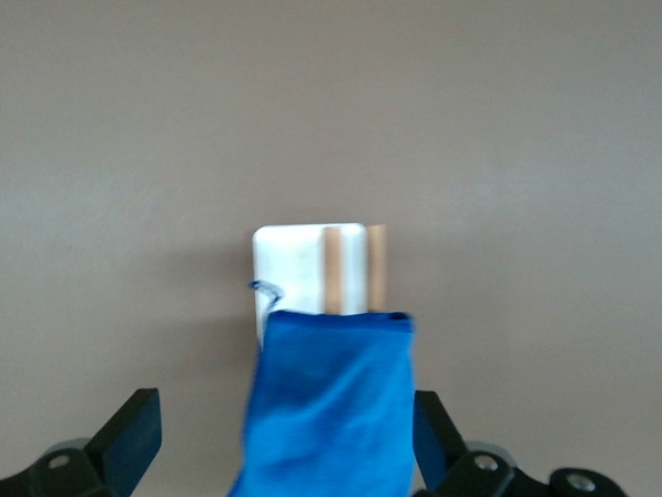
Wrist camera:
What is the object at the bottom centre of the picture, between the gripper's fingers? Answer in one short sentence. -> It is a blue fabric pouch with some items sticking out of its top.
What is the two-direction offset between the gripper axis and the spot at 377,270, in centimetres? Tell me briefly. -> Go 7.5cm right and 2.2cm up.
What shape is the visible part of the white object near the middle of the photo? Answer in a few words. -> Rectangular with rounded corners
Are the gripper and the spot at 332,409 aligned to within 2cm? Return a boolean. -> False
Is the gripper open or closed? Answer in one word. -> Open
I need the approach-axis distance from the fingertips to the spot at 332,409. Measure in centimetres. Tell me briefly. -> Roughly 9.8cm ahead of the tips.
